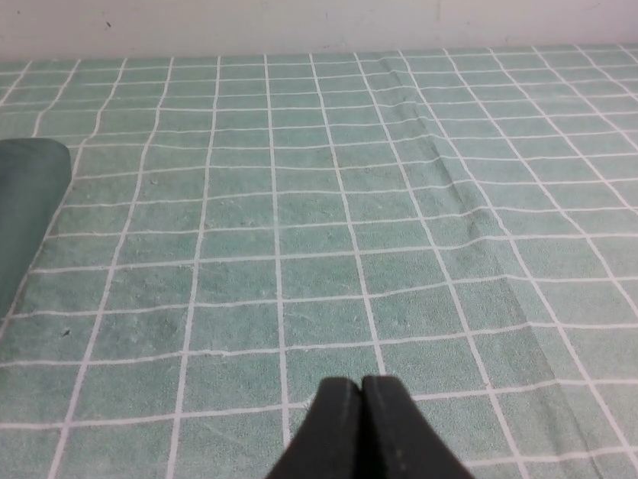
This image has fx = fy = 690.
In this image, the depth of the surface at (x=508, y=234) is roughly 0.438 m.
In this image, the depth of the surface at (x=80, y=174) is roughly 0.513 m.
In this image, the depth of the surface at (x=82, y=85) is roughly 0.670 m.
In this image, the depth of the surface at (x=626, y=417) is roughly 0.307 m.
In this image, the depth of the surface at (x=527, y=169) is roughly 0.513 m.
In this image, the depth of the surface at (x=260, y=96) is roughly 0.644 m.
